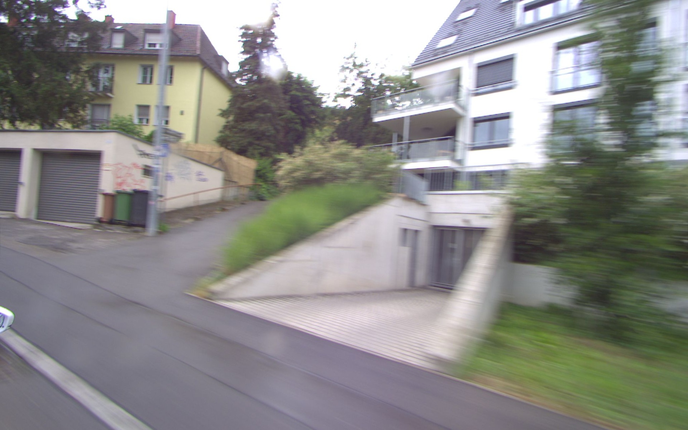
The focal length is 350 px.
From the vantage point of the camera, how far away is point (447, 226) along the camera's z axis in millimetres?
13468

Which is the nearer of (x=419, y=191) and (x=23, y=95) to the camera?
(x=419, y=191)

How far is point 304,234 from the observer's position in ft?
25.2

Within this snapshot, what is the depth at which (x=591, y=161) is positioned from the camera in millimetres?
5943

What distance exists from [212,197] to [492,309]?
1407cm

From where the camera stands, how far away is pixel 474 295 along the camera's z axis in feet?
16.4

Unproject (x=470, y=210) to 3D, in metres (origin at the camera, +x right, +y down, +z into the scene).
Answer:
(4.56, -0.48, 12.90)

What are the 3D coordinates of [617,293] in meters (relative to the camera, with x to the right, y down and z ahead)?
(4.25, 1.03, 5.52)

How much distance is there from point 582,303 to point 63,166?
15111mm

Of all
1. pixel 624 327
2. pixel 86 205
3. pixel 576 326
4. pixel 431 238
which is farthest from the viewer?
pixel 431 238

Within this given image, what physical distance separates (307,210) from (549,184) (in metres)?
4.98

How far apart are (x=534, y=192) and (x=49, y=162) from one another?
15043 millimetres

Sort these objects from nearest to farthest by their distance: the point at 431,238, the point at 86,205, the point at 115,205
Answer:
1. the point at 115,205
2. the point at 86,205
3. the point at 431,238

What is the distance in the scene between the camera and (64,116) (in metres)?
20.0

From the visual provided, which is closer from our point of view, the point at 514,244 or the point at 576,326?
the point at 576,326

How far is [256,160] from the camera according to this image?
21170mm

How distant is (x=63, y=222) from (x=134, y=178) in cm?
264

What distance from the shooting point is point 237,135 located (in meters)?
20.9

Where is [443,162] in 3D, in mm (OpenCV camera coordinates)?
(5010, -3044, 18074)

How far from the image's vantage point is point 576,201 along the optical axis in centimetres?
630

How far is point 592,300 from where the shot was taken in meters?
5.85

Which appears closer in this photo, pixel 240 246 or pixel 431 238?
pixel 240 246

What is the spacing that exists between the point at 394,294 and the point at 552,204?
4.83 m
